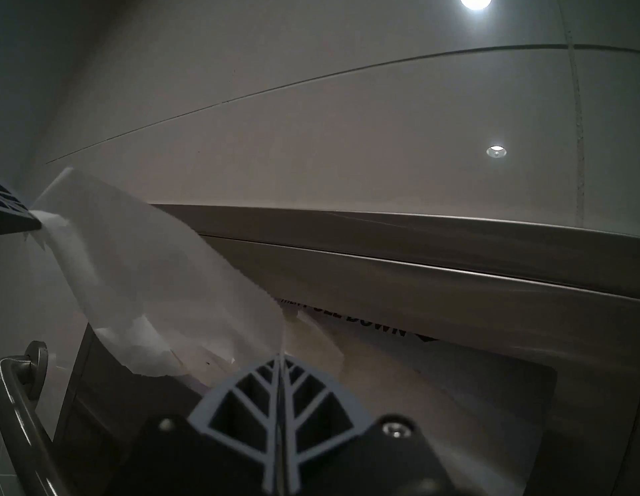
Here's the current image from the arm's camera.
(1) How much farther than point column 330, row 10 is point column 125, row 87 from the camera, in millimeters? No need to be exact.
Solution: about 246 millimetres
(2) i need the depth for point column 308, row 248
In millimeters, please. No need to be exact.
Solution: about 198 millimetres
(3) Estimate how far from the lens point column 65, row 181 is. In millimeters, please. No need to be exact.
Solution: about 157 millimetres
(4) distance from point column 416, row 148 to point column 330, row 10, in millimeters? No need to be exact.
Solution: about 196 millimetres
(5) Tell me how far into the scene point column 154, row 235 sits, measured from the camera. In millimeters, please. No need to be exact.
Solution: about 158 millimetres
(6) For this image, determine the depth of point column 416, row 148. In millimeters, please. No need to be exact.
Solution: about 194 millimetres
